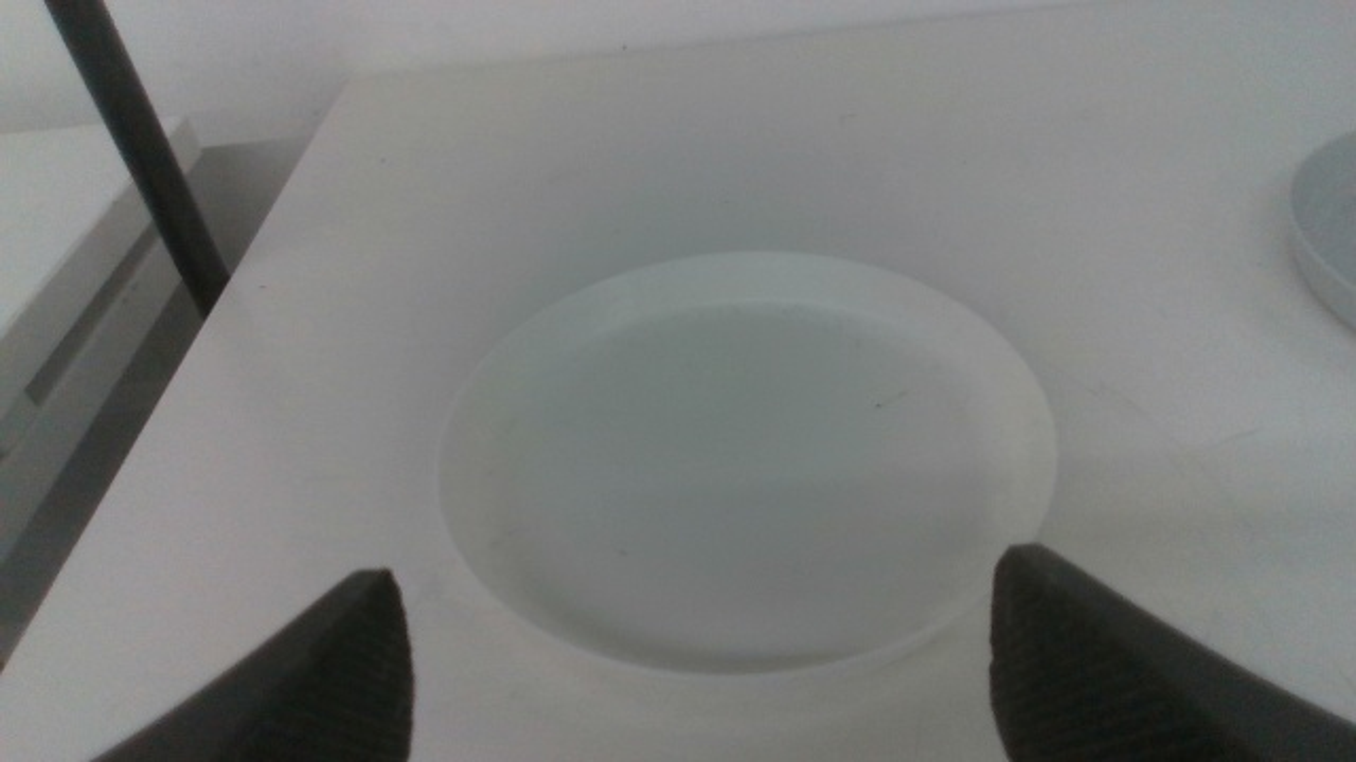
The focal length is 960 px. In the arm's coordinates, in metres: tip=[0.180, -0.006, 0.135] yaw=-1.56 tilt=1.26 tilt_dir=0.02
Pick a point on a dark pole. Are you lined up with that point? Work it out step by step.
Dark pole: pixel (153, 178)
Spot straight below the gripper: below the image
Gap right in the image: about -0.218 m
Gap up in the image: about 0.286 m
Image right, in the arm's axes = (cos(yaw), sin(yaw)) = (cos(-1.56), sin(-1.56)) = (0.011, -1.000)
Image up, in the arm's axes = (-sin(yaw), cos(yaw)) = (1.000, 0.011)
Move = gap right * image right + gap up * image up = -0.218 * (0.011, -1.000) + 0.286 * (1.000, 0.011) = (0.284, 0.221) m
Goal = tip + move = (0.180, -0.006) + (0.284, 0.221) = (0.464, 0.215) m
Distance to move = sqrt(0.284^2 + 0.221^2) = 0.360 m
Lined up (within 0.02 m)? 0.360 >= 0.02, so no
